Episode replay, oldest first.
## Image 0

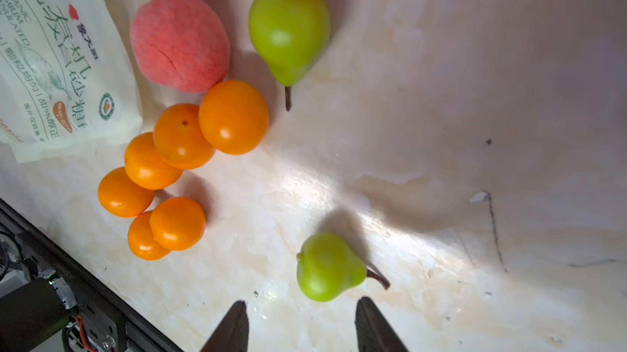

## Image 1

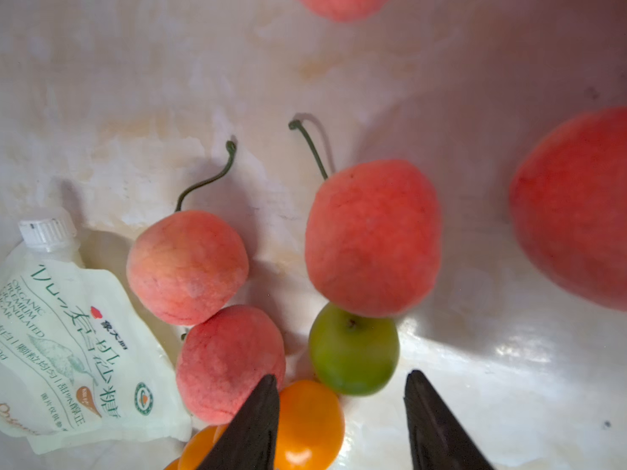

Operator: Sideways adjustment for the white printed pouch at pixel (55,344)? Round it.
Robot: 19 centimeters left, roughly.
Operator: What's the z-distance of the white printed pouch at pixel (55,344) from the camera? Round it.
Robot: Depth: 20 centimeters.
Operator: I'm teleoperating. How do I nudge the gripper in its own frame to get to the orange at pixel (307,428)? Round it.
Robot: Looks like 1 centimeter left, 3 centimeters down and 0 centimeters forward.
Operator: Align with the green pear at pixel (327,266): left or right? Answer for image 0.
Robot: My answer: right.
